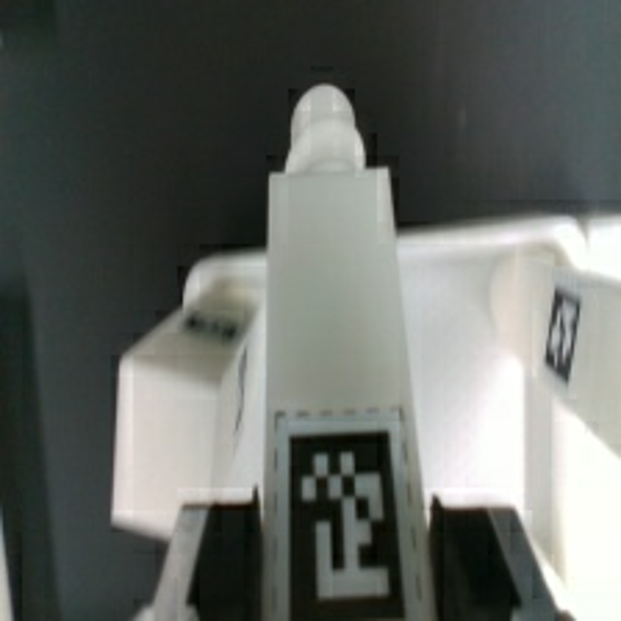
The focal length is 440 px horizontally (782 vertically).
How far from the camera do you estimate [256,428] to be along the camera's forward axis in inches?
10.63

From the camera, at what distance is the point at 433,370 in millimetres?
264

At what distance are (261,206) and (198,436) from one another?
0.12 m

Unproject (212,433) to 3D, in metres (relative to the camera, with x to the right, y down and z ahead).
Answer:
(-0.037, 0.026, 0.158)

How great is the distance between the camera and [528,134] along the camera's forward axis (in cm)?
25.3

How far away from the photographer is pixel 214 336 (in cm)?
19.8

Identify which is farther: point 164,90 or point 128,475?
point 164,90

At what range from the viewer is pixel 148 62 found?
0.840 ft

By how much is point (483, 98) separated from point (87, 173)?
0.23 meters

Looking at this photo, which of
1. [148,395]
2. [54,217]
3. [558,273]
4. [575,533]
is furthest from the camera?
[54,217]

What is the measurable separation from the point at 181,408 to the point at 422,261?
15.5cm

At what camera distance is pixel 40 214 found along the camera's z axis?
0.27 m

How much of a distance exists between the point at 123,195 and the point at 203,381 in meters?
0.14

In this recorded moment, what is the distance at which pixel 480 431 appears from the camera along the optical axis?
0.27 meters

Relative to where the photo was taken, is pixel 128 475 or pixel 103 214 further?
pixel 103 214

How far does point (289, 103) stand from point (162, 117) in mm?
75

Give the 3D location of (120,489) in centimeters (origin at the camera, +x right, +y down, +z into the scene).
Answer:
(-7.0, 3.7, 15.8)

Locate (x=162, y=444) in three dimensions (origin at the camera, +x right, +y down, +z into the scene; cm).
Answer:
(-5.5, 2.8, 15.7)

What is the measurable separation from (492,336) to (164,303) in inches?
7.76

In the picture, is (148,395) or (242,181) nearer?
(148,395)

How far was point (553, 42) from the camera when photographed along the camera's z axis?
9.80 inches

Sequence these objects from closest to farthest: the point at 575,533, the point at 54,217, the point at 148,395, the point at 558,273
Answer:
the point at 148,395
the point at 558,273
the point at 575,533
the point at 54,217

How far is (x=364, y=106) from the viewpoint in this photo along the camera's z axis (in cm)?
25.5
